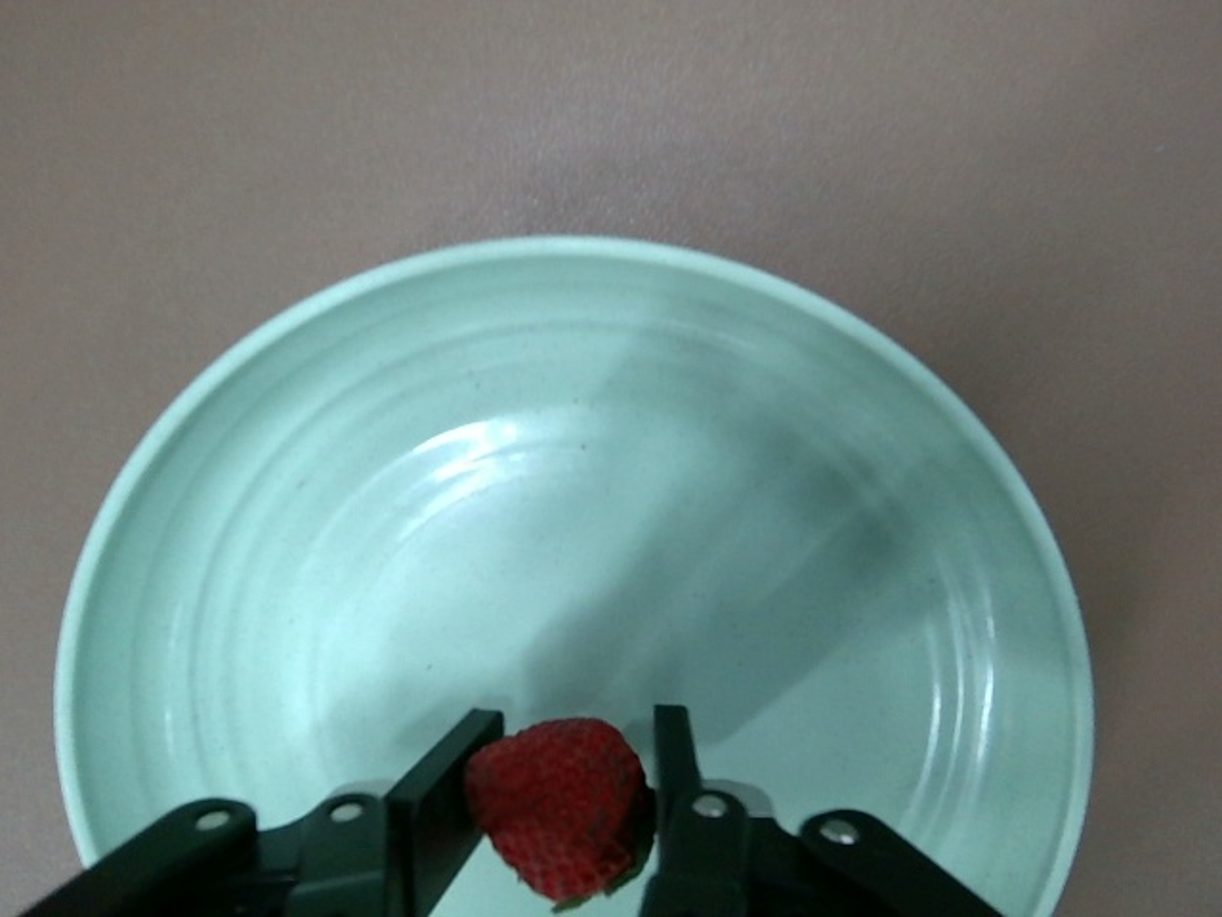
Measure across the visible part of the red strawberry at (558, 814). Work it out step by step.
Real size: about 2.8 cm
Endpoints: (491, 840), (644, 781)
Size in pixels = sqrt((644 - 491)^2 + (840 - 781)^2) = 164 px
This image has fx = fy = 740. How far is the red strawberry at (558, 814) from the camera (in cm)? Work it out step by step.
Depth = focal length * real size / size in pixels = 740 * 2.8 / 164 = 12.6 cm
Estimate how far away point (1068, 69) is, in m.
0.142
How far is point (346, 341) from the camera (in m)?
0.137
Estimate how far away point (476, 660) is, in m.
0.158
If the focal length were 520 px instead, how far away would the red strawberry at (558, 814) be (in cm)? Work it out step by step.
Depth = focal length * real size / size in pixels = 520 * 2.8 / 164 = 8.9 cm
